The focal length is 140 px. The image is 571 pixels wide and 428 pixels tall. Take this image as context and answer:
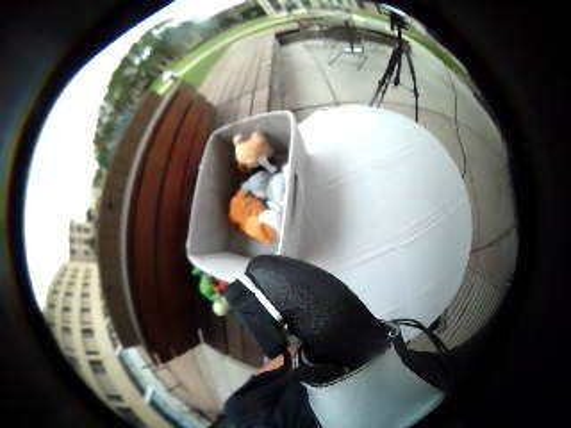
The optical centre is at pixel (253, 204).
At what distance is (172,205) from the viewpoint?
3.091 ft

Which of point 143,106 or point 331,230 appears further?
point 143,106

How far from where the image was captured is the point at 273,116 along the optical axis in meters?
0.286

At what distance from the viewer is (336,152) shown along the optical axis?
1.117 feet

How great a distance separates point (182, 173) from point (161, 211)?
340 millimetres

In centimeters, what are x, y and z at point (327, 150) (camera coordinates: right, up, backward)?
(21.2, 15.7, -35.5)

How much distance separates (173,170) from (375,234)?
119.4 cm

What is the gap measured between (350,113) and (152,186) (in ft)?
3.790

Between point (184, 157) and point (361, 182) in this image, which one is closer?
point (361, 182)

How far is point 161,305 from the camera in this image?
2.477 feet

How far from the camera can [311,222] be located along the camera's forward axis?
1.130 ft

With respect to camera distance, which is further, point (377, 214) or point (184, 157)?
point (184, 157)

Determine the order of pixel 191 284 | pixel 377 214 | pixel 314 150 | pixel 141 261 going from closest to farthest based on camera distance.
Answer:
pixel 377 214 → pixel 314 150 → pixel 141 261 → pixel 191 284

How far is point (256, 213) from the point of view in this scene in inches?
14.41

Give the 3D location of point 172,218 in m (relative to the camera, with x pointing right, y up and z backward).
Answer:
(-0.610, -0.102, -0.938)

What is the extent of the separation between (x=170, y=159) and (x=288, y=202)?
1.047 m

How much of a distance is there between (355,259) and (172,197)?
1.109m

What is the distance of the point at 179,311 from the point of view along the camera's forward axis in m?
0.855

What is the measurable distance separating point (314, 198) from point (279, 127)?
0.207 m

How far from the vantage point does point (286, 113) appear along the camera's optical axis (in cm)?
26.2

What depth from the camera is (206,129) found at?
1184mm

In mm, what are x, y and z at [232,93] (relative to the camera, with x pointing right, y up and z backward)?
(-234, 1245, -1264)

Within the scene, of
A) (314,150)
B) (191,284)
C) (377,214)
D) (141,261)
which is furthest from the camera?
(191,284)
